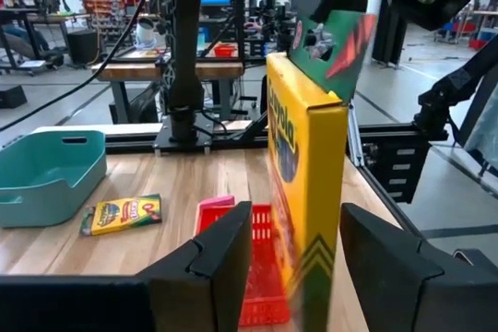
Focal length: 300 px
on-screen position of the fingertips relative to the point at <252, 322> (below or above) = Above
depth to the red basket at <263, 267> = 41.0cm
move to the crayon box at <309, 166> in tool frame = Right 0.0cm, up 2.9cm, back 2.3cm
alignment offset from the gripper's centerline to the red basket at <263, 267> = Left 2.0cm, down 21.3cm
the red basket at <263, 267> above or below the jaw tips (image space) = Below
